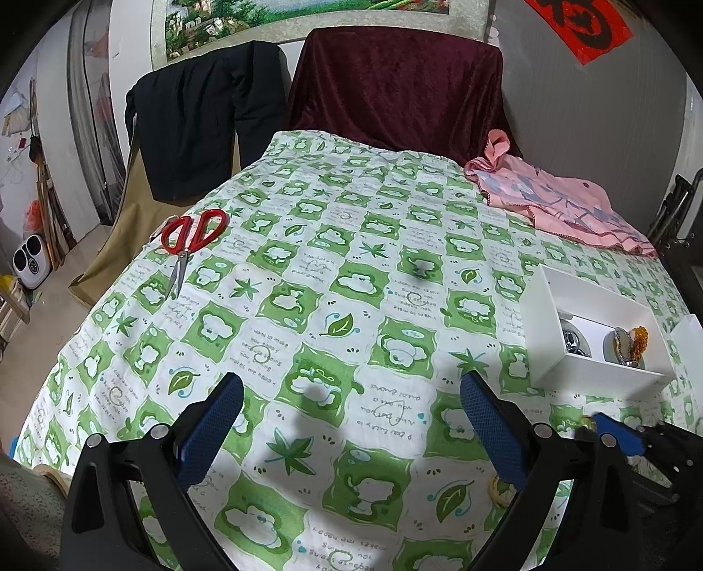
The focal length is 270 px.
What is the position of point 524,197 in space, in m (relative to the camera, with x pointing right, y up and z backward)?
(0.290, 0.170, -0.366)

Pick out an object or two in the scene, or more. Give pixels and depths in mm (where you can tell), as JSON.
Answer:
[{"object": "pink cloth", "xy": [558, 206]}, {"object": "yellow ring", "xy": [500, 488]}, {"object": "white box", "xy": [545, 334], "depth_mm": 162}]

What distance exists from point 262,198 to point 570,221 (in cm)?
46.8

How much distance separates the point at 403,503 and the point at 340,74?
656 millimetres

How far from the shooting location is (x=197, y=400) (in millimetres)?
147

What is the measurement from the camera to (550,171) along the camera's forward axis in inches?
22.48

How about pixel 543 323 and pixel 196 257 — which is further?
pixel 196 257

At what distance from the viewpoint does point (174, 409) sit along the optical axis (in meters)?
0.139

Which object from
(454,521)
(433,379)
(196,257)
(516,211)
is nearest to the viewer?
(454,521)

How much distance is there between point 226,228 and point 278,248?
0.084 m

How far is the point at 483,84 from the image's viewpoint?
1.153 ft

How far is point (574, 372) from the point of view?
138 mm

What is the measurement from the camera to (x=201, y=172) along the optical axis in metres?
0.646

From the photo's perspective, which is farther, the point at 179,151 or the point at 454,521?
the point at 179,151

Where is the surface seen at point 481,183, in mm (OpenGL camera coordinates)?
(207, 187, -373)

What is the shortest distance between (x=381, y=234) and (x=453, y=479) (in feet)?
0.774

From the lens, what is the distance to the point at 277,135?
1.698ft

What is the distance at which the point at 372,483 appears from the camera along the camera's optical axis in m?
0.122
